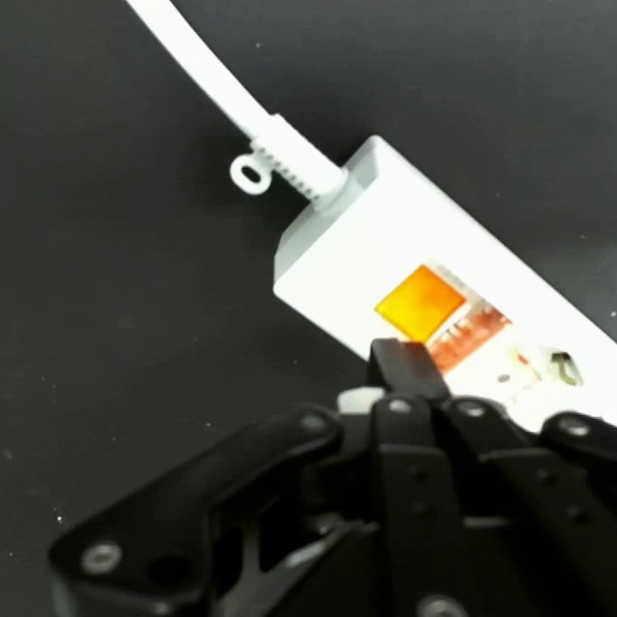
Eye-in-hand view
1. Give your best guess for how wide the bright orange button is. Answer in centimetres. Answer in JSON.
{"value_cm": 2.0}
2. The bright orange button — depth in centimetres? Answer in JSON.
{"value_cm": 19.1}
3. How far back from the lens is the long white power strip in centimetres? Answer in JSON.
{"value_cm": 18.5}
